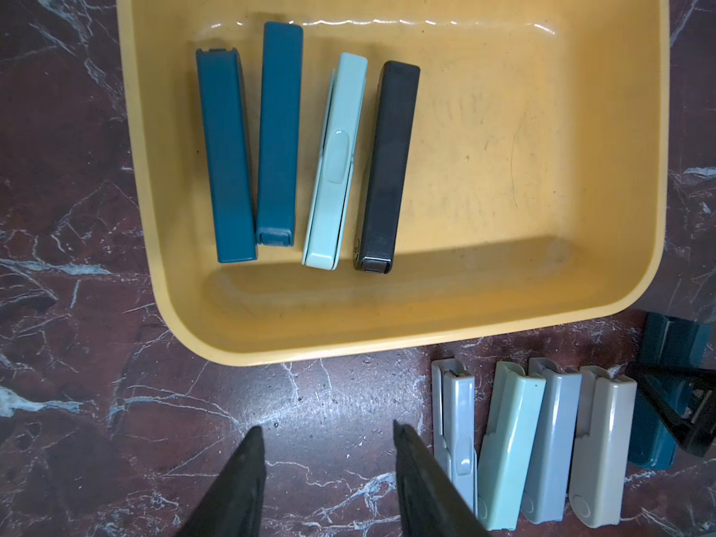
Prompt: Give the depth of point (74, 397) relative to the camera. I need it in mm.
Response: Close to 218 millimetres.

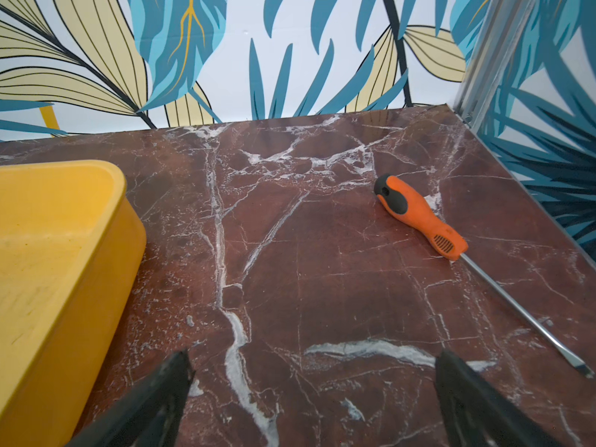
Prompt: Give the depth of the orange-handled screwdriver at (422, 216) relative to the camera. I need it in mm.
Response: Close to 225 millimetres.

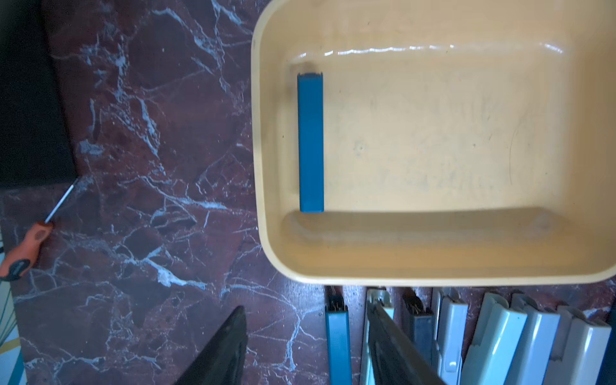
Prompt: Give the depth of point (212, 39) relative to the camera. I need it in mm.
Response: Close to 256 millimetres.

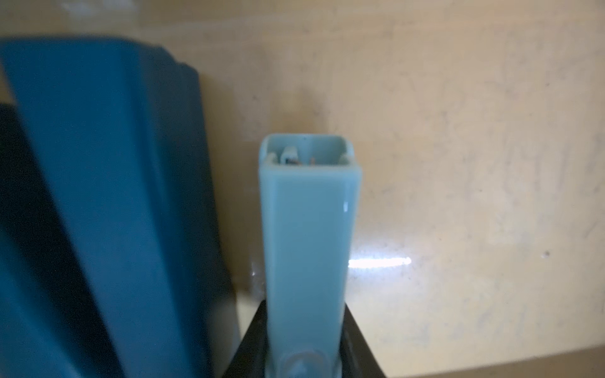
Prompt: Give the depth of point (198, 54) relative to the camera. I need it in mm.
Response: Close to 66 millimetres.

